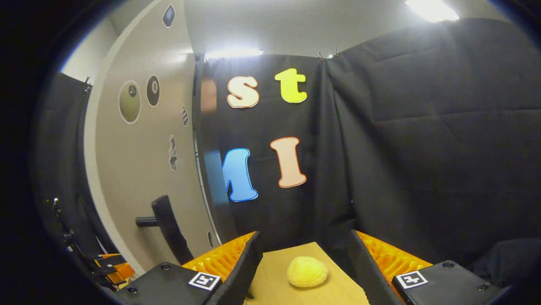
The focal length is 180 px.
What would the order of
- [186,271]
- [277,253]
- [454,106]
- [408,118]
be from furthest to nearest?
[277,253] > [408,118] > [454,106] > [186,271]

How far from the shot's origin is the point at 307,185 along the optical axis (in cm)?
105.7

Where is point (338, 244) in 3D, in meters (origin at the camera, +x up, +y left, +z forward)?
(-0.661, -0.404, 0.943)

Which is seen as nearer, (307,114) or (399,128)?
(399,128)

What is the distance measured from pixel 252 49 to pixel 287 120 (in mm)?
662

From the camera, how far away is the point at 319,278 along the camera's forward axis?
0.516 meters

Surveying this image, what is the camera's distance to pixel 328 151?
100.7 cm

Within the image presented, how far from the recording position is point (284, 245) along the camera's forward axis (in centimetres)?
98.7

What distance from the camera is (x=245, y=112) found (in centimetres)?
98.9

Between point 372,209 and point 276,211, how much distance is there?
0.537 m

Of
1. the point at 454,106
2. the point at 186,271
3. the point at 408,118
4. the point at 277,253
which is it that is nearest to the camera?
the point at 186,271

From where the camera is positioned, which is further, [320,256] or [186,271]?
[320,256]

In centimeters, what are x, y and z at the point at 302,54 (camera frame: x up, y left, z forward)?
(84.9, -20.7, 117.4)

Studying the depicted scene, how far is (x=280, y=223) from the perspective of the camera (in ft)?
3.247

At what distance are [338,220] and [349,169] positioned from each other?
37.0 centimetres

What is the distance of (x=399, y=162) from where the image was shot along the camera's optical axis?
2.163ft

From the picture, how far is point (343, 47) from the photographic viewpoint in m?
1.067

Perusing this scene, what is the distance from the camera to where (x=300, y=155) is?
1.054 metres

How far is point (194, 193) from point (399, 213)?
0.852 meters

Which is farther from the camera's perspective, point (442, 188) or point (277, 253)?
point (277, 253)

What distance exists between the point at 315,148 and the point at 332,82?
52.0cm

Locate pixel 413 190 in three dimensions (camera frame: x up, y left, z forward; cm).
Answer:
(-19.1, -62.4, 59.2)

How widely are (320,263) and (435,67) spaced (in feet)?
3.576
